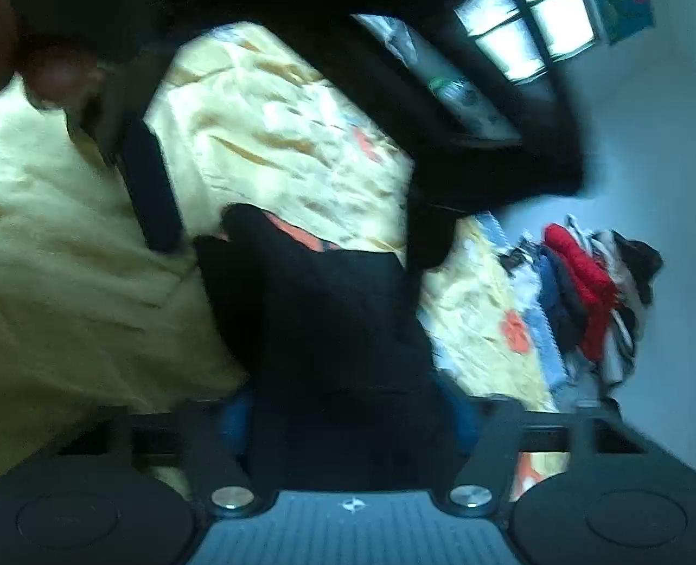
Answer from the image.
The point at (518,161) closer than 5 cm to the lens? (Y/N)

N

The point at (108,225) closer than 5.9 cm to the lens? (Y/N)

N

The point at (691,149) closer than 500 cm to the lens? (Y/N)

Y

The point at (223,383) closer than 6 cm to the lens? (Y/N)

N

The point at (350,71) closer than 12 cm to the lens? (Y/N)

Y

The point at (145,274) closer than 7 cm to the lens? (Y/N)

N

